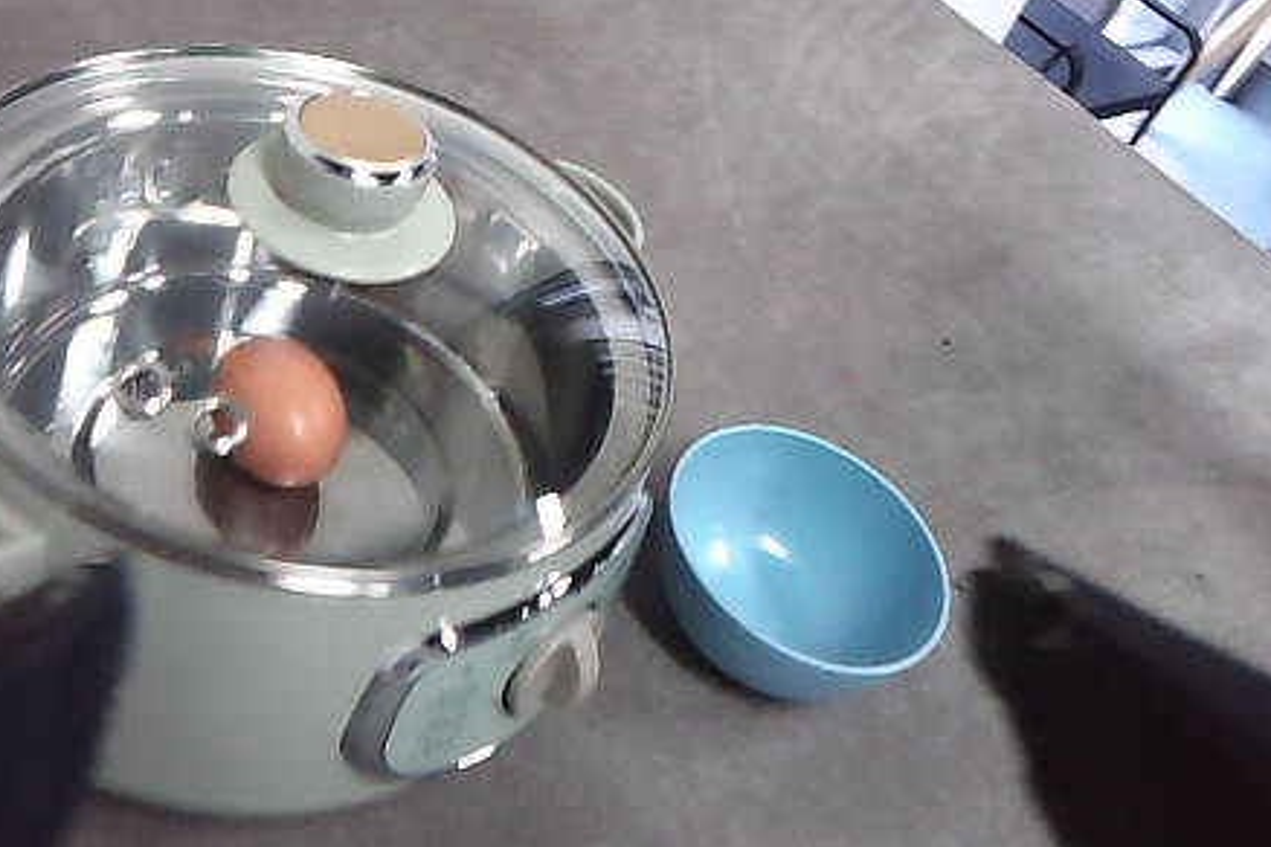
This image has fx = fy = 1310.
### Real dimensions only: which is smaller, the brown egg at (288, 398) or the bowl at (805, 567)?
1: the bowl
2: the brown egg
2: the brown egg

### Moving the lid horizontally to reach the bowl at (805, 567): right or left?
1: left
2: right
2: right

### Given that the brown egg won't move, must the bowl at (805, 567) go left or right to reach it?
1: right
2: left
2: left

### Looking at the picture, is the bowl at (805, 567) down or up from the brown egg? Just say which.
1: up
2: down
2: down

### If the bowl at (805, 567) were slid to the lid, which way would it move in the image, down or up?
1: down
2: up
2: up

